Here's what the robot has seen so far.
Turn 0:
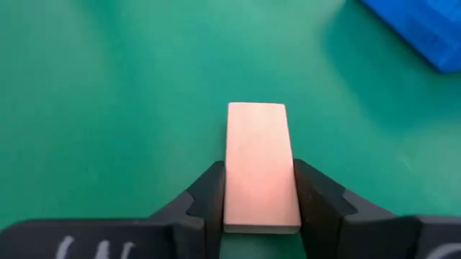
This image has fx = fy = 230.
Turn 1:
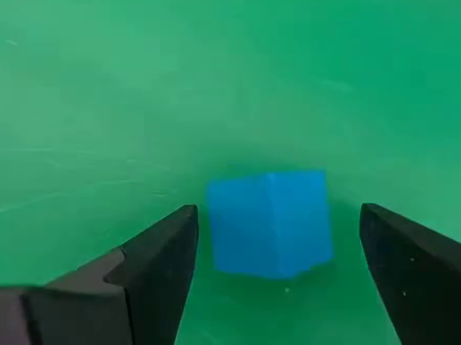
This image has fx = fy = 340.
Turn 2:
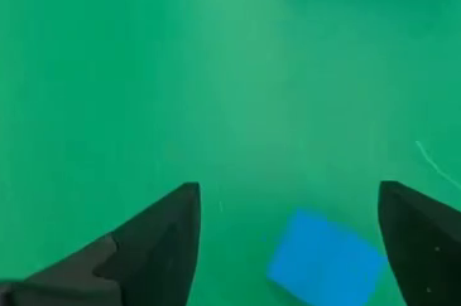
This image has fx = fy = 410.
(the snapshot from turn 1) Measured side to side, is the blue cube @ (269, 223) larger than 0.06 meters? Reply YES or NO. NO
